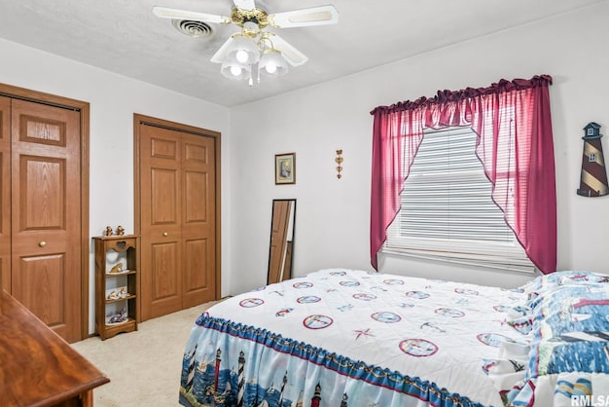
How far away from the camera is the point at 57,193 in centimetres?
289

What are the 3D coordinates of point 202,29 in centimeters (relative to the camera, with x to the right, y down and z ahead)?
(-74, -127, 234)

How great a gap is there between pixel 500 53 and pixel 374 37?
3.18 feet

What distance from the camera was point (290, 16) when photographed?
180cm

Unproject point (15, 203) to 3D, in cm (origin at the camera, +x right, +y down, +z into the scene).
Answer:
(-239, 0, 266)

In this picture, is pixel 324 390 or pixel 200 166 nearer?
pixel 324 390

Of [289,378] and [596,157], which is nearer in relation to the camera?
[289,378]

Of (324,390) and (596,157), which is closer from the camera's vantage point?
(324,390)

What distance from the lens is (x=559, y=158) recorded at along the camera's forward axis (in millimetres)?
2217

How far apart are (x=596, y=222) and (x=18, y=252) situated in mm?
4342

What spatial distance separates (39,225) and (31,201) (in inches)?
8.5

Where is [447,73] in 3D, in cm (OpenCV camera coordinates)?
(120, -109, 269)

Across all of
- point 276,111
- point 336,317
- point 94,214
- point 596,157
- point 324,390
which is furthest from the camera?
point 276,111

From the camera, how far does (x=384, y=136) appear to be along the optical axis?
298 cm

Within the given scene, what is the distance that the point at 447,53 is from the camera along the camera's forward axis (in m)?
2.69

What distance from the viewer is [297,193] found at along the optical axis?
3.67 m

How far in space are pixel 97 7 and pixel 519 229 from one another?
328 centimetres

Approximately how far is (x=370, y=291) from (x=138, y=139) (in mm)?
2838

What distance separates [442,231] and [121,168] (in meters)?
3.17

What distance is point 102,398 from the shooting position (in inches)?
82.9

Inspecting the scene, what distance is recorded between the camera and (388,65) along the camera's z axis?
3020mm

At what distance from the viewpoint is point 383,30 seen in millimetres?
2441

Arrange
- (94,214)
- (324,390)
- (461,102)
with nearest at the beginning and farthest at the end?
(324,390) < (461,102) < (94,214)
